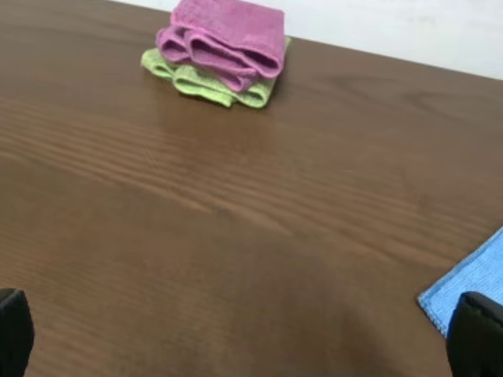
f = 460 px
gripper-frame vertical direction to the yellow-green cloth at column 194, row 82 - down
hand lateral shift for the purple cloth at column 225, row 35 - left 1 cm
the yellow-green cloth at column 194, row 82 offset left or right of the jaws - left 4 cm
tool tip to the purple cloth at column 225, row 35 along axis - 36 cm
